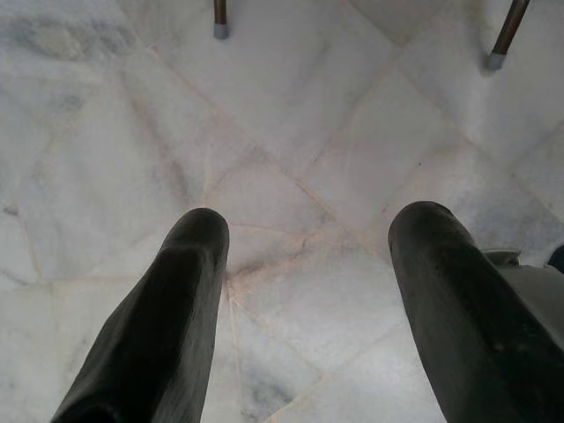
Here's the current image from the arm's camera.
<question>I'm checking: the pale marble-tiled floor near column 291, row 132 further than 80cm from the camera?</question>
<answer>Nope</answer>
<question>I'm checking: pixel column 499, row 147 further than 90cm from the camera?</question>
<answer>Nope</answer>
<question>I'm checking: pixel column 248, row 136 further than 100cm from the camera?</question>
<answer>Nope</answer>
<question>I'm checking: pixel column 100, row 40 further than 30cm from the camera?</question>
<answer>Yep</answer>
<question>I'm checking: pixel column 410, row 166 further than 100cm from the camera?</question>
<answer>Nope</answer>
<question>I'm checking: pixel column 200, row 117 further than 100cm from the camera?</question>
<answer>Nope</answer>
